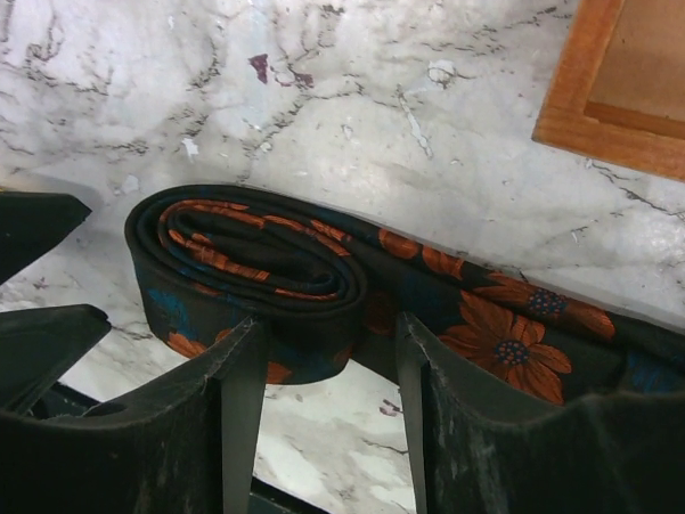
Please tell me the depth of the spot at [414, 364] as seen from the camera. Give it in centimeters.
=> 10.3
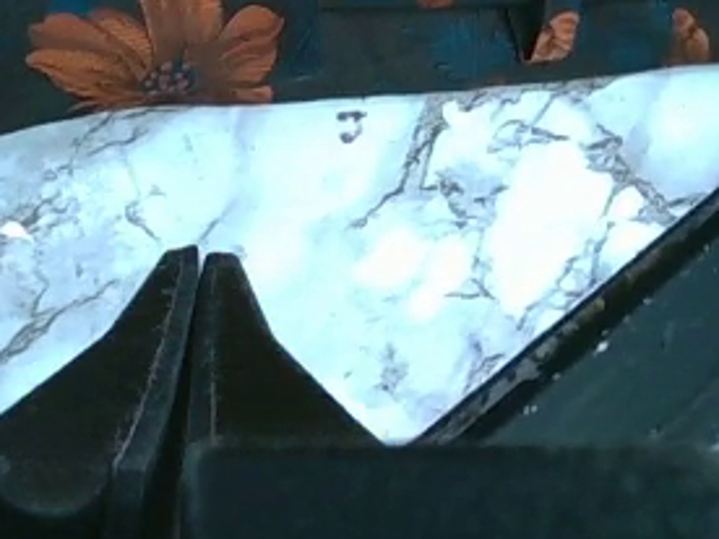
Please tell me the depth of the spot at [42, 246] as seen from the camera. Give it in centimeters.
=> 20.2
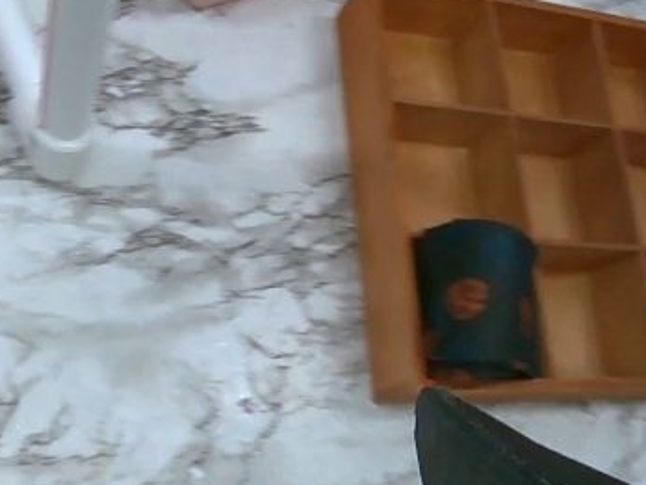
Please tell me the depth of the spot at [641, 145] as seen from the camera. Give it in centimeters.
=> 54.6
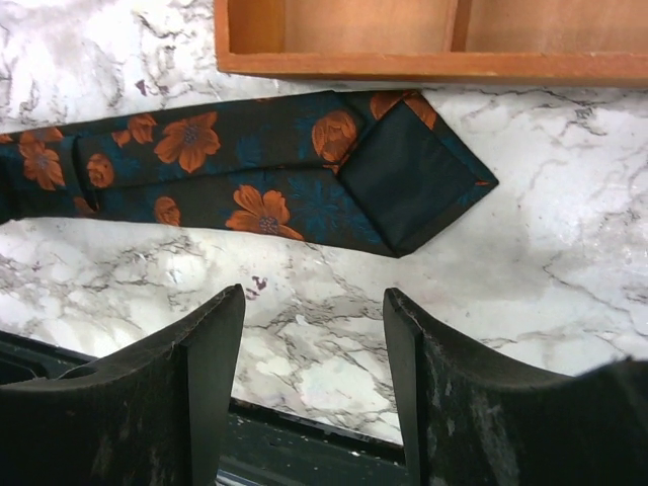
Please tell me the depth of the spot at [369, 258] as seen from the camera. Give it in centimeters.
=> 20.9
